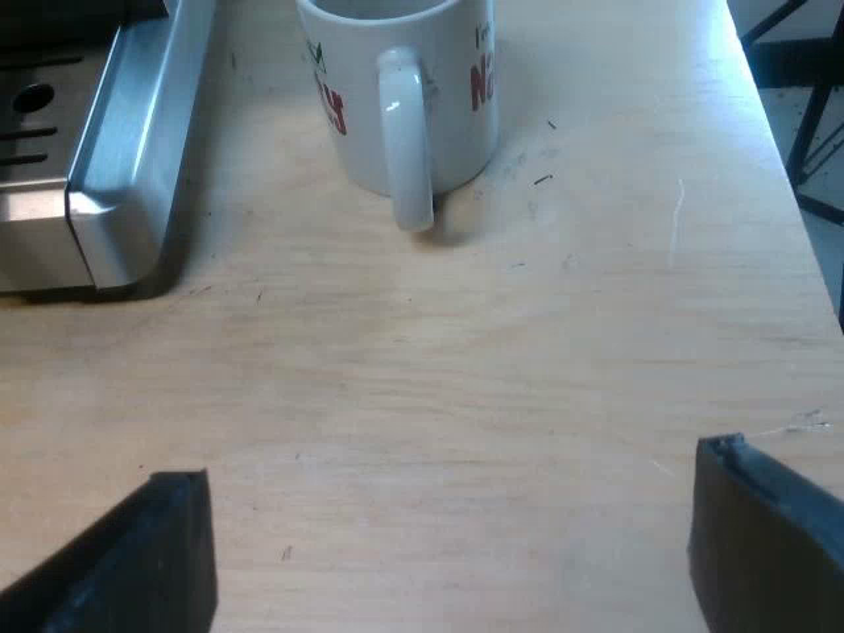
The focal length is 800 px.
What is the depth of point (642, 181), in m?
0.371
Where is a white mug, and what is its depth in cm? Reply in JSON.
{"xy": [402, 66], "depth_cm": 30.5}
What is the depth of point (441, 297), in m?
0.345
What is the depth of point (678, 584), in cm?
26.8
